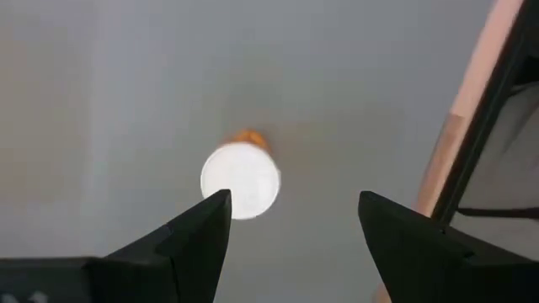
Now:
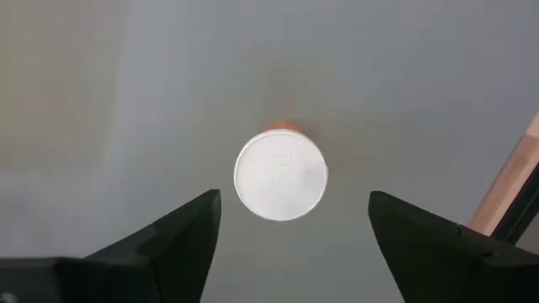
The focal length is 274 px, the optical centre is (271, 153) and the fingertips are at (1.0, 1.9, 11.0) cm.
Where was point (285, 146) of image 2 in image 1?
[241, 156]
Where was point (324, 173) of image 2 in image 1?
[277, 177]
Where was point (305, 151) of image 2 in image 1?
[258, 160]
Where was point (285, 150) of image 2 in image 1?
[241, 160]
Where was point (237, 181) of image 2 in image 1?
[204, 187]
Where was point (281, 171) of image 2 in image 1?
[240, 178]
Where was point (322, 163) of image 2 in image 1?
[274, 169]
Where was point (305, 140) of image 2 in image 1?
[258, 150]
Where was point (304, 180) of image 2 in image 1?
[259, 184]
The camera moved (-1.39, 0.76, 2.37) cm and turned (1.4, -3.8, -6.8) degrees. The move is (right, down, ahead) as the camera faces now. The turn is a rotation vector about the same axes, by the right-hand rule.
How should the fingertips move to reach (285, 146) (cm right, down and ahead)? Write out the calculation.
Same point in image 1: (241, 156)
Lens distortion: small
Corrected for the turn = (241, 156) rotated by (-1.4, 3.8, 6.8) degrees = (259, 160)
Disparity in x = 259 − 285 = -26 px
Pixels from centre = 259 − 271 = -12 px
Depth = (focal length × move right − pixels from centre × move ahead) / disparity = (274 × (-1.39) − (-12) × 2.37) / (-26) = (-380.86 − (-28.44)) / (-26) = -352.42 / (-26) = 13.6 cm
Right of the camera = (x − centre x) × depth / focal length = (285 − 271) × 13.6 / 274 = 0.7 cm
Down from the camera = (y − centre y) × depth / focal length = (146 − 153) × 13.6 / 274 = -0.3 cm
Offset = (right, down, depth) − fingertips = (0.7, -0.3, 13.6) − (1.0, 1.9, 11.0) = (-0.3, -2.2, 2.6) cm
Between the fingers? no
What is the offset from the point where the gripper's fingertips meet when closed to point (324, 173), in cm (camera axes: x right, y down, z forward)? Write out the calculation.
Same point in image 1: (277, 177)
Lens distortion: small
Corrected for the turn = (277, 177) rotated by (-1.4, 3.8, 6.8) degrees = (292, 185)
Disparity in x = 292 − 324 = -32 px
Pixels from centre = 292 − 271 = 21 px
Depth = (focal length × move right − pixels from centre × move ahead) / disparity = (274 × (-1.39) − 21 × 2.37) / (-32) = (-380.86 − 49.77) / (-32) = -430.63 / (-32) = 13.5 cm
Right of the camera = (x − centre x) × depth / focal length = (324 − 271) × 13.5 / 274 = 2.6 cm
Down from the camera = (y − centre y) × depth / focal length = (173 − 153) × 13.5 / 274 = 1.0 cm
Offset = (right, down, depth) − fingertips = (2.6, 1.0, 13.5) − (1.0, 1.9, 11.0) = (1.6, -0.9, 2.5) cm
Between the fingers? no
